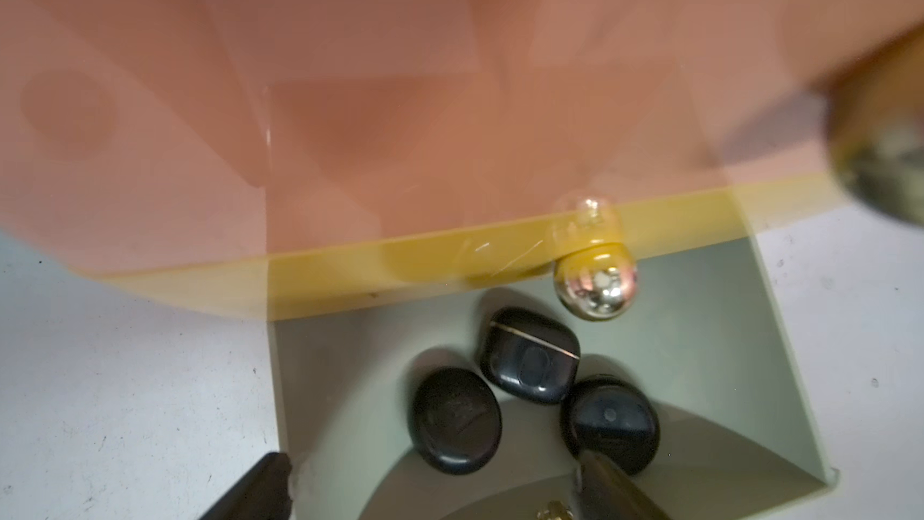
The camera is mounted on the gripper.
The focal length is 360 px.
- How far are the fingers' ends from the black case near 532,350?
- 11.9 centimeters
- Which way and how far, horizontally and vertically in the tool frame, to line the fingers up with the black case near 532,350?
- right 5.6 centimeters and down 4.0 centimeters
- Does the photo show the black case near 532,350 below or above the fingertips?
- above
